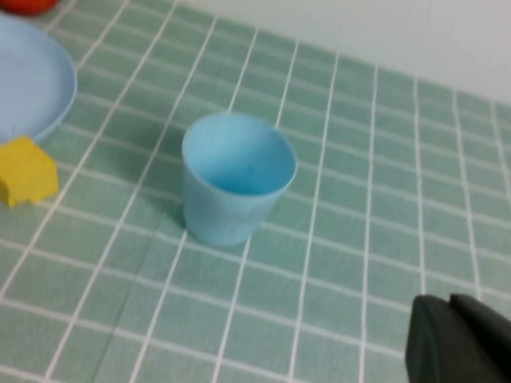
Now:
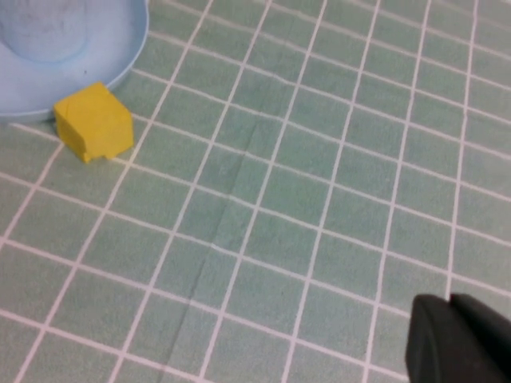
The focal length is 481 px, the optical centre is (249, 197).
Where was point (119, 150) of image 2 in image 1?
[44, 194]
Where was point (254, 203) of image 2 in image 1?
[179, 238]
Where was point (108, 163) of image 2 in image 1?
[32, 206]
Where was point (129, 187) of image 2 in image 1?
[54, 228]
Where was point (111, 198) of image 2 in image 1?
[35, 237]
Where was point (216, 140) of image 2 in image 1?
[143, 185]
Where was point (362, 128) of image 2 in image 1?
hidden
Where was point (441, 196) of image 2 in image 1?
[353, 232]
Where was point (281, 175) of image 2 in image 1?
hidden
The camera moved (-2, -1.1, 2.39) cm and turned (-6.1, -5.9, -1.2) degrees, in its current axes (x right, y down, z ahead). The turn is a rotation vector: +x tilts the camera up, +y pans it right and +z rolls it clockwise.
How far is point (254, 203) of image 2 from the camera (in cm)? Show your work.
Same point in image 1: (179, 238)
Lens distortion: small
With the camera's turn undone = (179, 238) rotated by (6.1, 5.9, 1.2) degrees = (229, 186)
Disparity in x = 229 - 254 = -25 px
Pixels from centre = 229 - 249 = -20 px
Depth = (focal length * move right - pixels from centre * move ahead) / disparity = (481 * (-2) - (-20) * 2.39) / (-25) = (-962 - (-47.8)) / (-25) = -914.2 / (-25) = 36.6 cm
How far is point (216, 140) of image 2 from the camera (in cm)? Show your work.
Same point in image 1: (143, 185)
Lens distortion: small
With the camera's turn undone = (143, 185) rotated by (6.1, 5.9, 1.2) degrees = (194, 132)
Disparity in x = 194 - 216 = -22 px
Pixels from centre = 194 - 249 = -55 px
Depth = (focal length * move right - pixels from centre * move ahead) / disparity = (481 * (-2) - (-55) * 2.39) / (-22) = (-962 - (-131.45)) / (-22) = -830.55 / (-22) = 37.8 cm
